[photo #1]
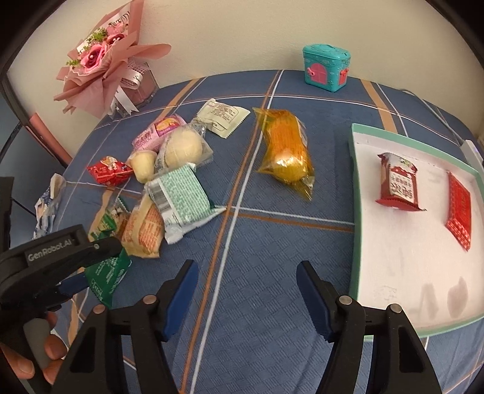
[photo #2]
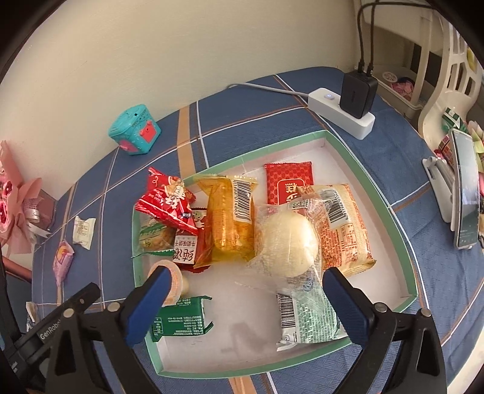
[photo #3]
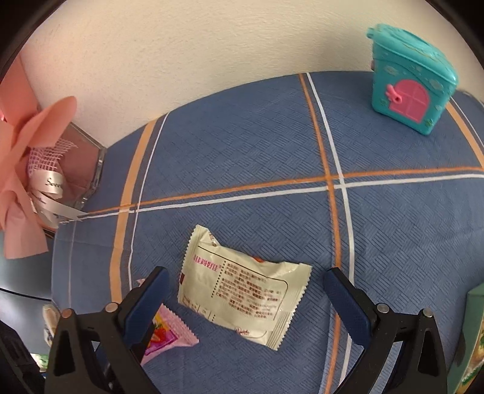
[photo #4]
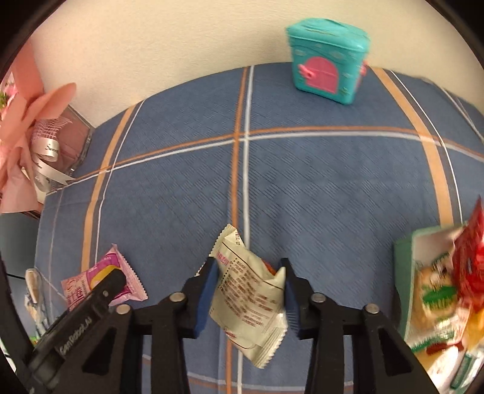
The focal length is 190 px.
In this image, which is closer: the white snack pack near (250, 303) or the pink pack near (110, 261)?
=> white snack pack
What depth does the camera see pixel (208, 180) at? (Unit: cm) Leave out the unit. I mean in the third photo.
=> 16.2
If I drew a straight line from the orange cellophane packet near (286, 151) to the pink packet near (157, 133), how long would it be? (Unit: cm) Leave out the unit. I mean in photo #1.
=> 20.4
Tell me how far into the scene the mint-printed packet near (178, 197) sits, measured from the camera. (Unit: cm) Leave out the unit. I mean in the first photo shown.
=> 17.4
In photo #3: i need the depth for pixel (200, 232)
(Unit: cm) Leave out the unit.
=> 12.7
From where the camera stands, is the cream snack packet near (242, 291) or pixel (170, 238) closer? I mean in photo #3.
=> cream snack packet near (242, 291)
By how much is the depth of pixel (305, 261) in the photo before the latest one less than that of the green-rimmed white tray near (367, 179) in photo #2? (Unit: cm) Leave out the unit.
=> 6.2
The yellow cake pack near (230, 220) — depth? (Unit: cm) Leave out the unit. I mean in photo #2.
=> 16.7
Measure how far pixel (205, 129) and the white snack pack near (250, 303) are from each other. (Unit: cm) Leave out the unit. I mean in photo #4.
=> 17.6
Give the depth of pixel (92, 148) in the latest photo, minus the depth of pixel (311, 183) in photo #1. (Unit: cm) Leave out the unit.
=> 9.2
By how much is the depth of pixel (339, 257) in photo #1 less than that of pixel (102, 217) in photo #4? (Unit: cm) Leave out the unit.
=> 4.1
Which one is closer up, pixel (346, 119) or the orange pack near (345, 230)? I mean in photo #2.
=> orange pack near (345, 230)
